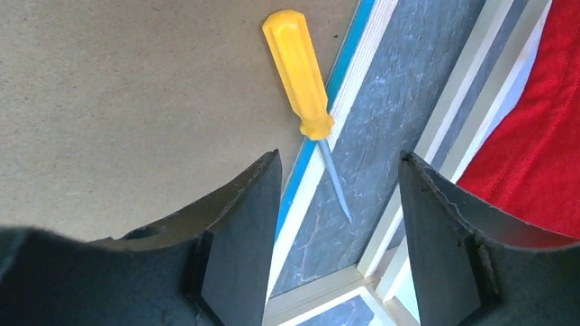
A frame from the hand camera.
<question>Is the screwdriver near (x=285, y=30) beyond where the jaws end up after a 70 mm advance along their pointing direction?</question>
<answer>no</answer>
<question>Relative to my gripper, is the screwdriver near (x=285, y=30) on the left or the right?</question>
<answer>left</answer>
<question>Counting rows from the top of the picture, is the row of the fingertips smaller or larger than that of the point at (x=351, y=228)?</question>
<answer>smaller</answer>
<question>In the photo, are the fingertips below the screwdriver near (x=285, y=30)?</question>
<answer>yes</answer>
